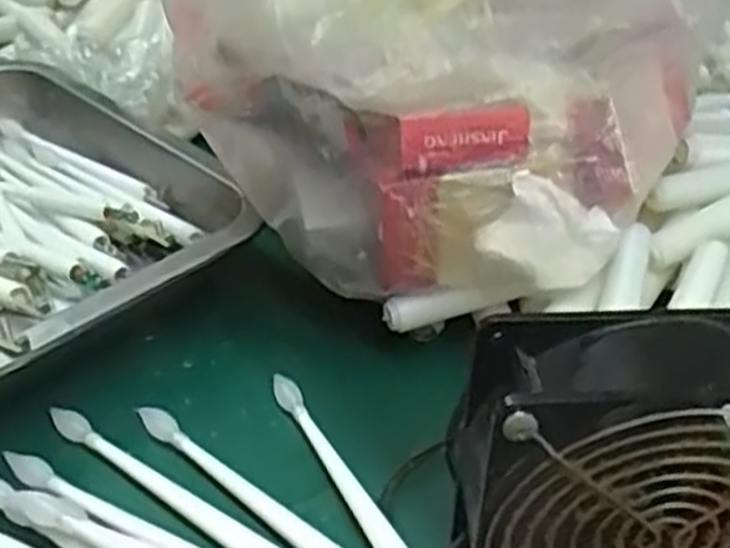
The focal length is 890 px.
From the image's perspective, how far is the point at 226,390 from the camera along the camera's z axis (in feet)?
1.35

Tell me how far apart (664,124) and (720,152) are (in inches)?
2.08

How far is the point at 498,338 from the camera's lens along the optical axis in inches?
10.77

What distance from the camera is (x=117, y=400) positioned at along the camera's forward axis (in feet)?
1.31

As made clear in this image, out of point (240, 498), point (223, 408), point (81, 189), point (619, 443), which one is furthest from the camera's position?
point (81, 189)

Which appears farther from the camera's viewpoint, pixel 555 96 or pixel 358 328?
pixel 358 328

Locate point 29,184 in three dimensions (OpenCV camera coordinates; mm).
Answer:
(-187, -50, 499)

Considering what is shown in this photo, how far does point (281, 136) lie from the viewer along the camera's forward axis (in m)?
0.40

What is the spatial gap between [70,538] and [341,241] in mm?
163

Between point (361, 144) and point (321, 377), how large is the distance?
4.53 inches

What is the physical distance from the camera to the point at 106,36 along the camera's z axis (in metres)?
0.59

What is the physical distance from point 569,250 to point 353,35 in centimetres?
12.9

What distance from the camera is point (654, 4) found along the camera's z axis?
373mm

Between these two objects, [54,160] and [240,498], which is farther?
[54,160]

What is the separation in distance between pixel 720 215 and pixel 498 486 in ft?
0.72

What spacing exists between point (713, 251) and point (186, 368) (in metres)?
0.25

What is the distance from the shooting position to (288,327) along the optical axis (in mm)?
429

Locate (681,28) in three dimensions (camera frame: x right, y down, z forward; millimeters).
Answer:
(141, -110, 389)

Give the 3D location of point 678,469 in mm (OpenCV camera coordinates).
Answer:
(91, 57, 257)

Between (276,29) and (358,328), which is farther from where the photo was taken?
(358,328)

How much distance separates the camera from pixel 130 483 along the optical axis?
35.7 centimetres

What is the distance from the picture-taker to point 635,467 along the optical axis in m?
0.26

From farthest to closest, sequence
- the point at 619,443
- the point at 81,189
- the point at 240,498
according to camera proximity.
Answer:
1. the point at 81,189
2. the point at 240,498
3. the point at 619,443
